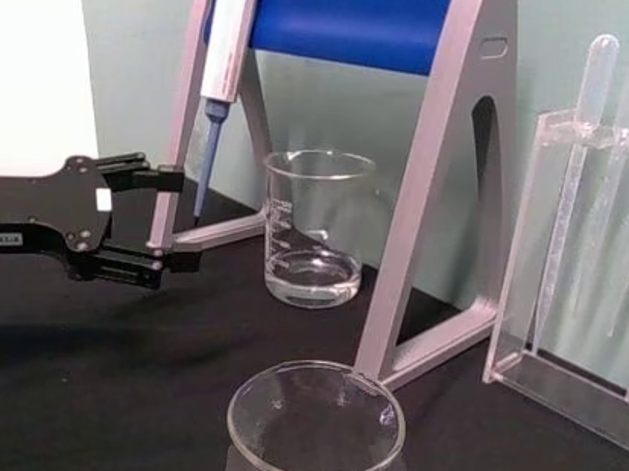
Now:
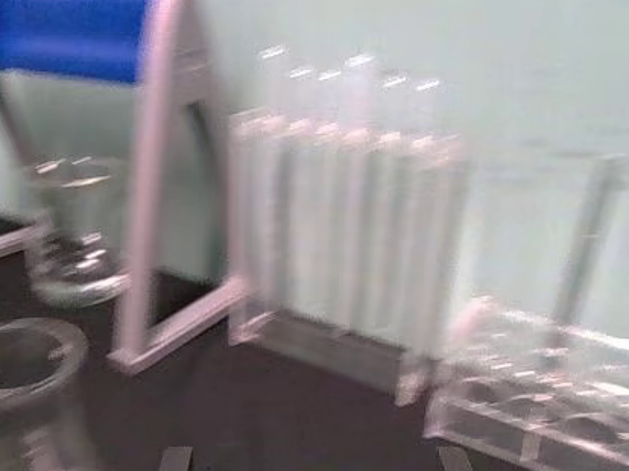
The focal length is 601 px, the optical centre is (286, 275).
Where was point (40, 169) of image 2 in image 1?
[288, 157]
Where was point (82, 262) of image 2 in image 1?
[313, 260]
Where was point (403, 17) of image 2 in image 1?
out of view
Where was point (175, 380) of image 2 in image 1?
[418, 418]
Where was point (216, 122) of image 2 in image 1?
[506, 122]
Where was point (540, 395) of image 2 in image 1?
out of view
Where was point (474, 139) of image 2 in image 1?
out of view
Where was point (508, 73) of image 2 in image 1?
out of view
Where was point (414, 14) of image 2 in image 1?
out of view
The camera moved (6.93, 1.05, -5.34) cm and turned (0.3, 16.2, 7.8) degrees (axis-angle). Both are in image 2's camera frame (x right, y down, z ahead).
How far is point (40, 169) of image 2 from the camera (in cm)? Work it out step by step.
Same point in image 1: (288, 157)
Lens distortion: small
Corrected for the turn = (288, 157) rotated by (-0.3, -16.2, -7.8) degrees = (97, 168)
Disparity in x = 97 - 40 = 57 px
Pixels from centre = 97 - 286 = -189 px
Depth = (focal length · move right - pixels from centre · move ahead) / disparity = (601 · 6.93 - (-189) · (-5.34)) / 57 = (4164.93 - 1009.26) / 57 = 3155.67 / 57 = 55.4 cm
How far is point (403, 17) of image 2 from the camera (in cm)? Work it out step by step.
Same point in image 1: out of view, so can't triangulate
Depth ≈ 41.1 cm
